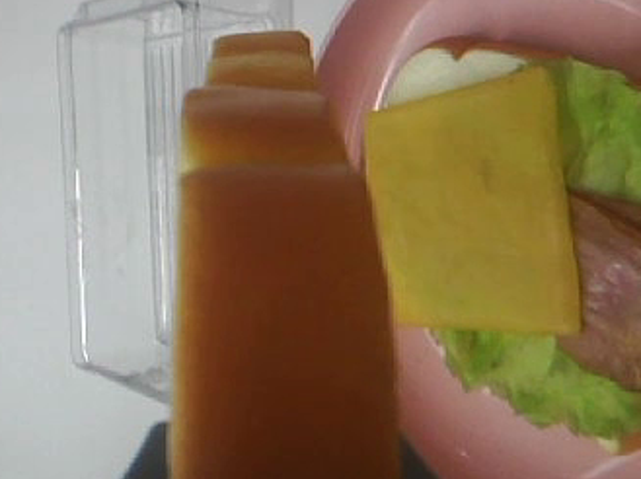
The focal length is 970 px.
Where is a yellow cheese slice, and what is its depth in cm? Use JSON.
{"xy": [466, 166], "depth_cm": 31.7}
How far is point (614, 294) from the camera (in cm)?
27.9
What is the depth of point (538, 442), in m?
0.343
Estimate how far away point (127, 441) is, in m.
0.606
